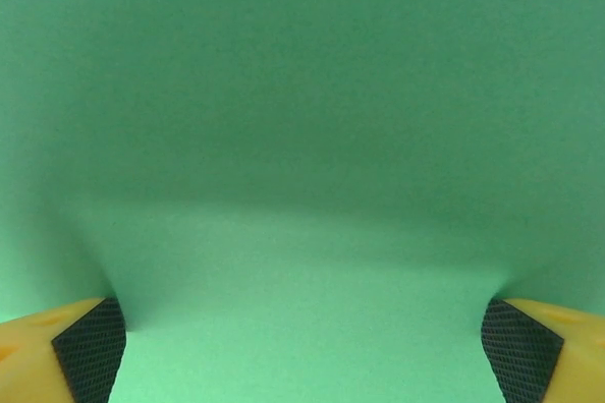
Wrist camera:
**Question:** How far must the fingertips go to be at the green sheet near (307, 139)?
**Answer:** Approximately 1.8 in

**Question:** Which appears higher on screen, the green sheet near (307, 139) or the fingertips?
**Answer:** The green sheet near (307, 139)

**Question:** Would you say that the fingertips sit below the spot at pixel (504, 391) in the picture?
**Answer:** No

